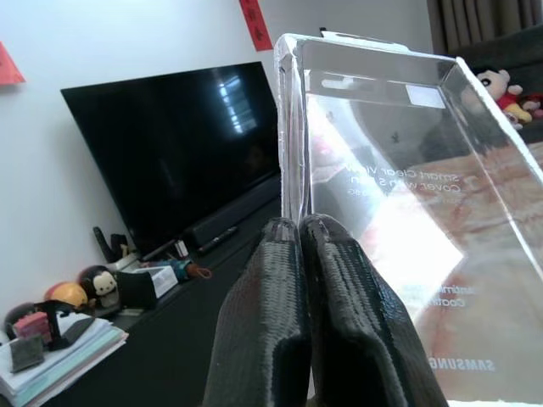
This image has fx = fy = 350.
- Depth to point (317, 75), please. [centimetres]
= 16
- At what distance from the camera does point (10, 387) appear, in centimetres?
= 68
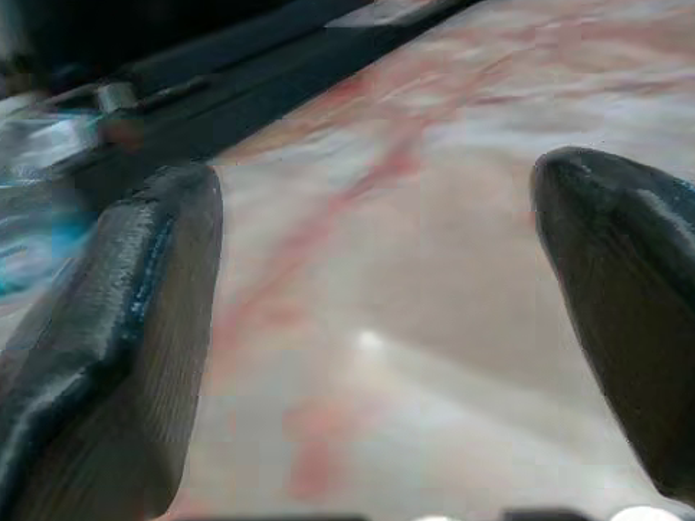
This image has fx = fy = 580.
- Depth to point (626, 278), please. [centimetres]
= 7
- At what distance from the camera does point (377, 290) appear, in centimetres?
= 27
